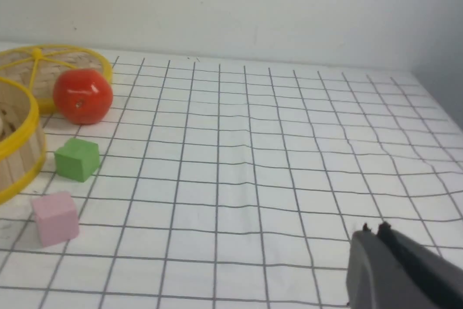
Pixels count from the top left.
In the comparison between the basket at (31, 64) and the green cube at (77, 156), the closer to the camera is the green cube.
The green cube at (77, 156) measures 5 cm across.
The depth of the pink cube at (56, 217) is 37 cm.
